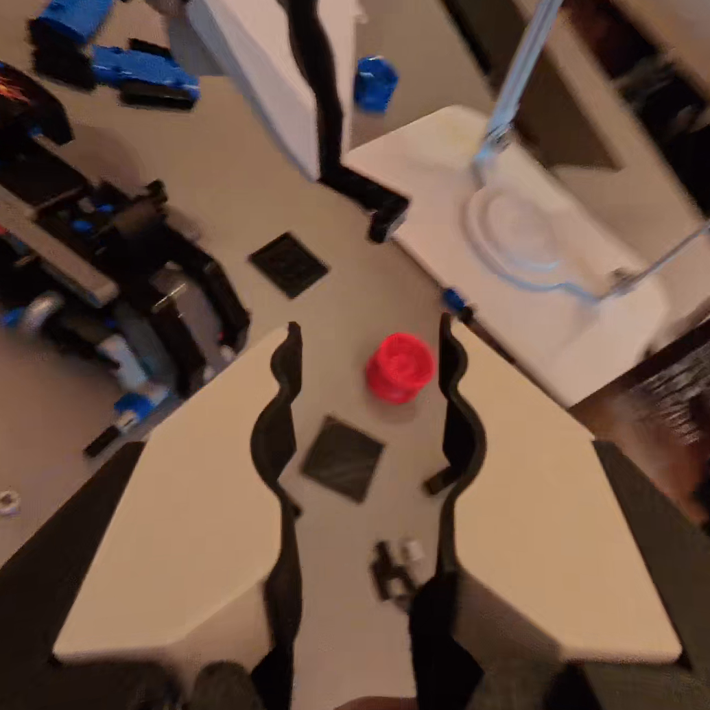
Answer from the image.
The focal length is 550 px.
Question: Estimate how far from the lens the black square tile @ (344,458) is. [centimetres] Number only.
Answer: 25.6

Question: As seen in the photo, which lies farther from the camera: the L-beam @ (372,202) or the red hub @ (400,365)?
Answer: red hub

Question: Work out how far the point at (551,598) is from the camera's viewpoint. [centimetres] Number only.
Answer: 6.6

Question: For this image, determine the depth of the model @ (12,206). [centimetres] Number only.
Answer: 19.5

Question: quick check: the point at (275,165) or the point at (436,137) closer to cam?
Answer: point at (275,165)

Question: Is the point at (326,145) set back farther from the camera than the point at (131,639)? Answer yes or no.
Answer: Yes.

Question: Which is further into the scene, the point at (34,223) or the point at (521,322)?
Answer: point at (521,322)

